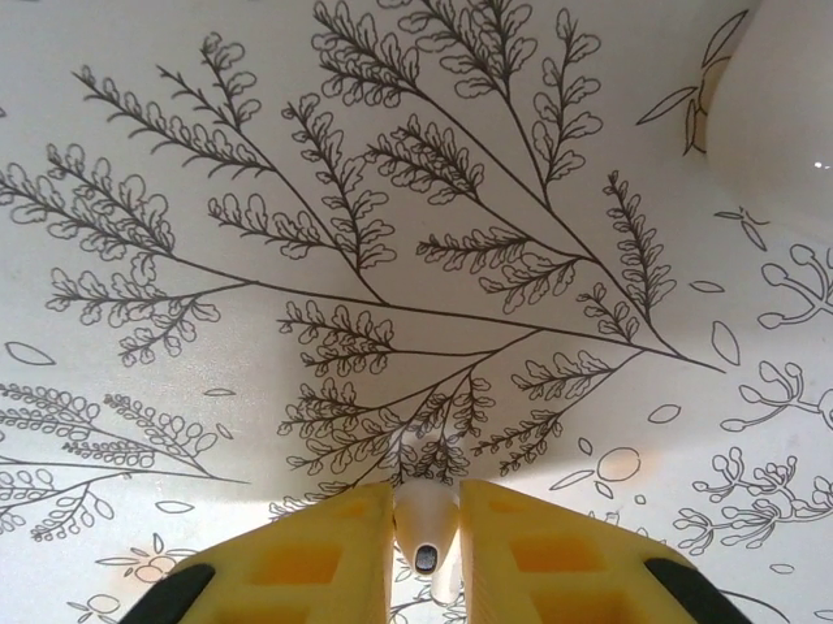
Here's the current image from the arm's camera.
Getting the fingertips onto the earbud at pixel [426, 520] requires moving 0.000 m to the left, 0.002 m down and 0.002 m back.
